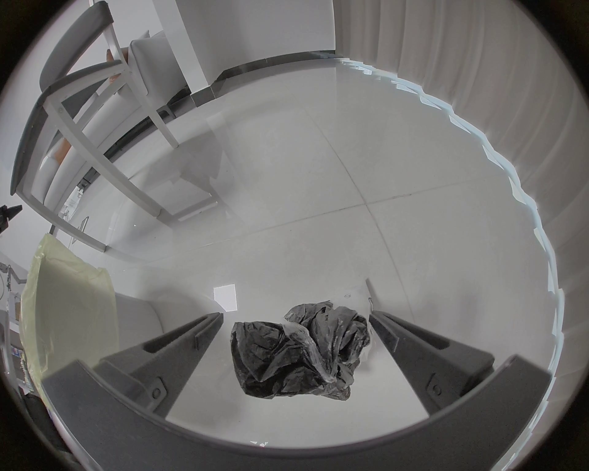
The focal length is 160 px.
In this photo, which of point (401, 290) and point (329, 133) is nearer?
point (401, 290)

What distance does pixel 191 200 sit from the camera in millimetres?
353

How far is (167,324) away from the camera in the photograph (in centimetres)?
23.1

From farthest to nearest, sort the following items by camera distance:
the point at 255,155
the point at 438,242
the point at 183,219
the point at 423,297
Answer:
the point at 255,155, the point at 183,219, the point at 438,242, the point at 423,297

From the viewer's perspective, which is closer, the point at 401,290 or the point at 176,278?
the point at 401,290

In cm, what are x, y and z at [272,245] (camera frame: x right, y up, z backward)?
(-3.8, -1.7, -27.0)

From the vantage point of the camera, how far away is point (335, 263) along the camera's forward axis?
0.243 m

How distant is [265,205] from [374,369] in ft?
1.094

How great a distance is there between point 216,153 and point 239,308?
448mm

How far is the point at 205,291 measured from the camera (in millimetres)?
251

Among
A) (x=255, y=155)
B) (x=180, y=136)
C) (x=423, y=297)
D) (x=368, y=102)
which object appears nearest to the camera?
(x=423, y=297)

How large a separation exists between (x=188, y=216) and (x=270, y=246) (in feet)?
0.744

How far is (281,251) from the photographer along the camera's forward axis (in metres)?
0.263

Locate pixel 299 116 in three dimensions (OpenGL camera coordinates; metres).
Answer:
(0.019, 0.397, -0.457)

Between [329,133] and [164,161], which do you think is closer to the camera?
[329,133]

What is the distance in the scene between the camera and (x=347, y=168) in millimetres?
325

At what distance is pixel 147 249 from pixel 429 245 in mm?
618

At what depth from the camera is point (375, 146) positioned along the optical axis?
0.351 metres

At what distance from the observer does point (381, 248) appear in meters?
0.242

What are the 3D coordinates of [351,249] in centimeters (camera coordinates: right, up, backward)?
(9.3, -2.2, -24.9)

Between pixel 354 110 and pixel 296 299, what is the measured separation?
615 mm

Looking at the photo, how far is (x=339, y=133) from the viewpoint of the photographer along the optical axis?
389 millimetres

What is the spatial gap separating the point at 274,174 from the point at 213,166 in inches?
7.84
